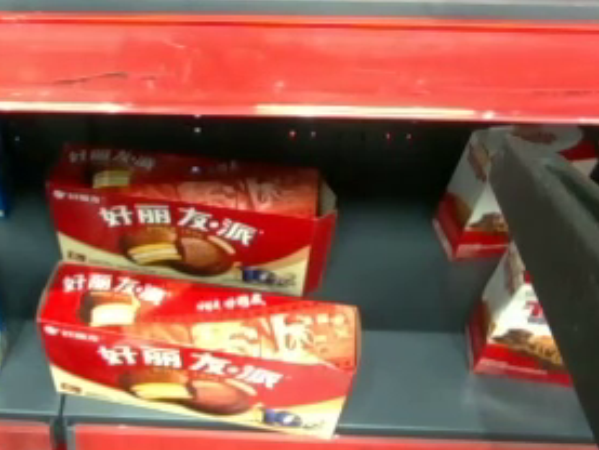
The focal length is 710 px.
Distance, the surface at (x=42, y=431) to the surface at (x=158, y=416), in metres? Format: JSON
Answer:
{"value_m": 0.096}
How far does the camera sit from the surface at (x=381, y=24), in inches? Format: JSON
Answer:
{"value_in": 11.0}
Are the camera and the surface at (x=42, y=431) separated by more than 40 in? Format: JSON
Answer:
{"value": false}
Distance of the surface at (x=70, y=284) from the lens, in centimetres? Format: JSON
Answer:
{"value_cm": 48.4}
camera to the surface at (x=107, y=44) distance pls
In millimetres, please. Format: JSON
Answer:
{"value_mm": 268}
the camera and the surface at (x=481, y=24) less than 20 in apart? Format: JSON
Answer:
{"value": true}
